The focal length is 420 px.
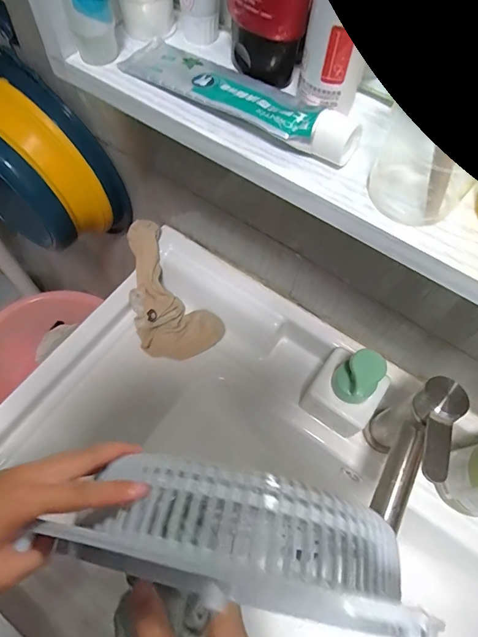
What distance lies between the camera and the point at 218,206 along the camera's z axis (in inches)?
21.15

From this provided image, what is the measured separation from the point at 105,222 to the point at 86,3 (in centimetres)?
41.3

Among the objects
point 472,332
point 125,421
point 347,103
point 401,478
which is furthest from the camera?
point 125,421

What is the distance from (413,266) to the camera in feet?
0.775

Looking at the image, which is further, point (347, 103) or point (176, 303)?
point (176, 303)

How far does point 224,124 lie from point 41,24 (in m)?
0.142

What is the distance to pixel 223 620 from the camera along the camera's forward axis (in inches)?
10.10

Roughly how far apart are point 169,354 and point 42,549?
0.306 m

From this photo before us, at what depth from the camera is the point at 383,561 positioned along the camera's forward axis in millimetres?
280

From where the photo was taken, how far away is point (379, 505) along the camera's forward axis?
15.46 inches

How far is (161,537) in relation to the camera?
25.6cm

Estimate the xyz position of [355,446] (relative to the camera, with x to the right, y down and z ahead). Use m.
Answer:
(0.150, 0.165, 0.537)

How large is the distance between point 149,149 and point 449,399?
45.8 centimetres

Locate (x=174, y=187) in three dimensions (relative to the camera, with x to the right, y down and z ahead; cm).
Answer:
(-8.8, -17.9, 56.9)

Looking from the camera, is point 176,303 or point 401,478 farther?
point 176,303

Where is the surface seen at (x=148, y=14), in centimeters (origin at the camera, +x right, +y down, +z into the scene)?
(-6.3, -21.3, 29.2)

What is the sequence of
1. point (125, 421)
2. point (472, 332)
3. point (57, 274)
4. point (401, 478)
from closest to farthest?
point (401, 478) < point (472, 332) < point (125, 421) < point (57, 274)

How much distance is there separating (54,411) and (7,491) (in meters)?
0.276

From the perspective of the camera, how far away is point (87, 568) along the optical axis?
1.517ft

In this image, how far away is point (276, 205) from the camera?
0.463m

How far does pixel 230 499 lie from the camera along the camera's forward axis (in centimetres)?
26.3

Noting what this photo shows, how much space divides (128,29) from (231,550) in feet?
1.175

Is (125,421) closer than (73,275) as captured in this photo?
Yes
